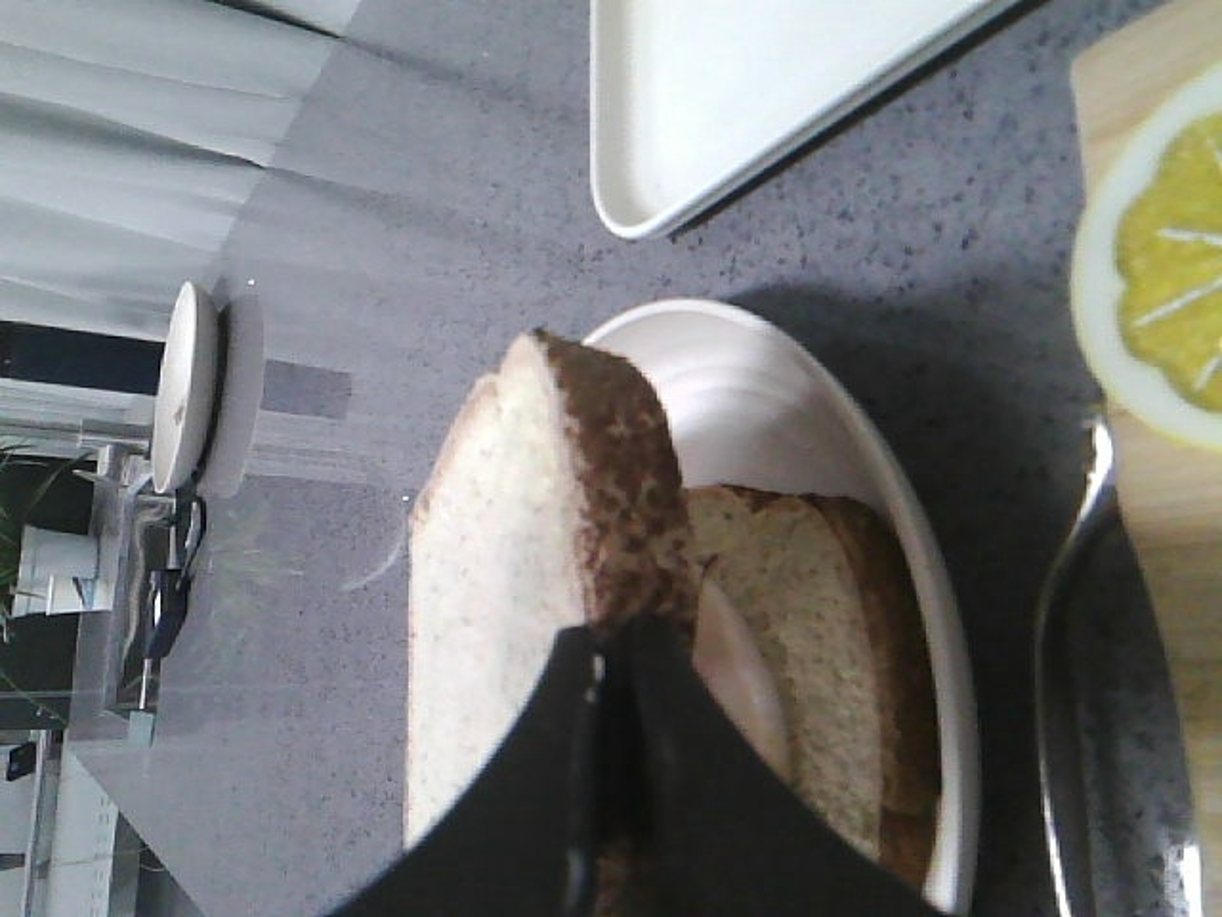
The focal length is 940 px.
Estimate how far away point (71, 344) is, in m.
1.12
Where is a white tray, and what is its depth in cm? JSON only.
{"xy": [711, 90], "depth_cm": 26.6}
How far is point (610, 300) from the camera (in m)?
0.30
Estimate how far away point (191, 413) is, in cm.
89.0
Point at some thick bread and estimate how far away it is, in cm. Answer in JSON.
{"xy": [548, 516], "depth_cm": 13.3}
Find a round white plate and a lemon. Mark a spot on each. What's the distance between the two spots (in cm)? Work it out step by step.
Round white plate: at (193, 316), depth ≈ 92.8 cm
Lemon: at (1148, 249), depth ≈ 13.6 cm
Difference across the image ≈ 49.0 cm
Depth difference = 92.8 - 13.6 = 79.2 cm
Straight-line distance = sqrt(difference across the image^2 + depth difference^2) = sqrt(49.0^2 + 79.2^2) = 93.1 cm
